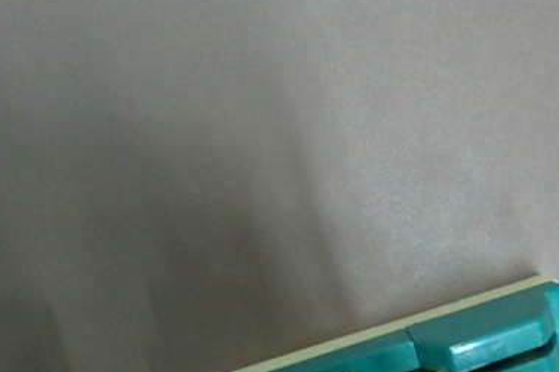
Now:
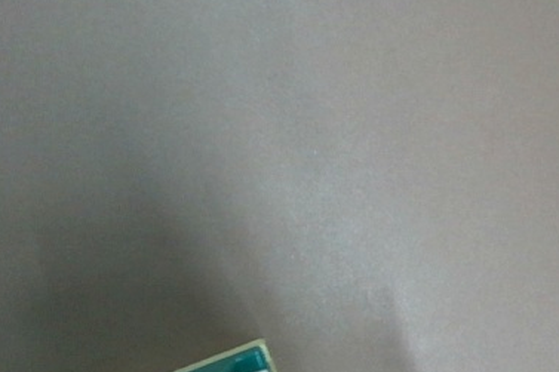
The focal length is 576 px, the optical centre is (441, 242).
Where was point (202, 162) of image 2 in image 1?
[496, 88]
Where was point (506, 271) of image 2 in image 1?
out of view
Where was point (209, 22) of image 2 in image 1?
out of view
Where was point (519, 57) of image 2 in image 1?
out of view
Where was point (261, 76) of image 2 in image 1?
[557, 1]
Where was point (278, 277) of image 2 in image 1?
out of view
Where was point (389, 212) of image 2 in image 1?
out of view
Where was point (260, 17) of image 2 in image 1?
out of view
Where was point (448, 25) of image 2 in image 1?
out of view
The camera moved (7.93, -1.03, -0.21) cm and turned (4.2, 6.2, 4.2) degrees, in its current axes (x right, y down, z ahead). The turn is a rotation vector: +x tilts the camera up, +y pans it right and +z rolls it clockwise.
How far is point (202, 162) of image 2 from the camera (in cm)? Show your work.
In image 1: (496, 88)
Lens distortion: small
Without the rotation = (496, 88) rotated by (-4.2, -6.2, -4.2) degrees = (423, 132)
Shift in x = 423 - 202 = 221 px
Pixels from centre = 423 - 441 = -18 px
Depth = (focal length * move right - pixels from centre * move ahead) / shift = (576 * 7.93 - (-18) * (-0.21)) / 221 = (4567.68 - 3.78) / 221 = 4563.9 / 221 = 20.7 cm
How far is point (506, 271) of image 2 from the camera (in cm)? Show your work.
In image 1: out of view, so can't triangulate
Estimated depth: about 23.8 cm
